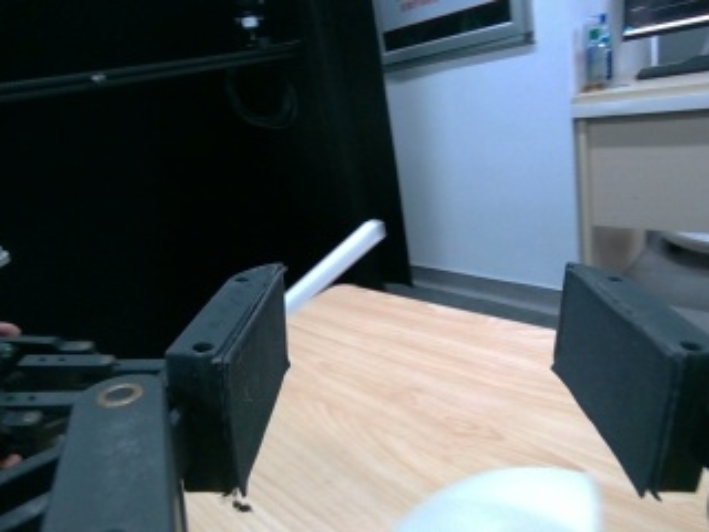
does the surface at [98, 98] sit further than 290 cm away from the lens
no
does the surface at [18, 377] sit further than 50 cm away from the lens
no
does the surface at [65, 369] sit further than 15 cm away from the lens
yes
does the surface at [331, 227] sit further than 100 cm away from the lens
yes
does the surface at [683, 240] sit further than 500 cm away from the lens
no
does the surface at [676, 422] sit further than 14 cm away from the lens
no
